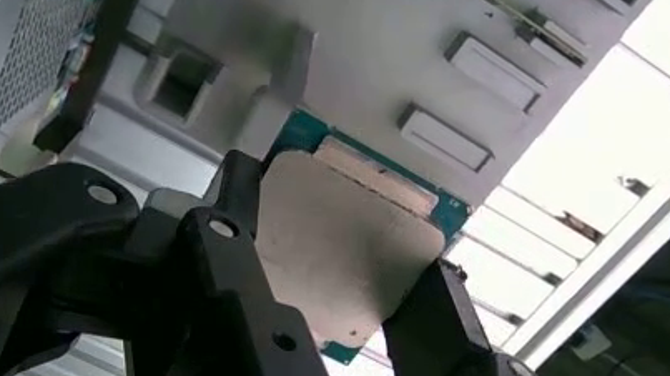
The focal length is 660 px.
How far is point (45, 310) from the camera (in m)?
0.102
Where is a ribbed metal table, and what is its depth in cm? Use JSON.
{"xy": [644, 123], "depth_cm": 39.0}
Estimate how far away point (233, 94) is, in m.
0.384
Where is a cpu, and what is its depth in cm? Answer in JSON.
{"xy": [356, 268], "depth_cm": 15.2}
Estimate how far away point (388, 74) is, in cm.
37.4
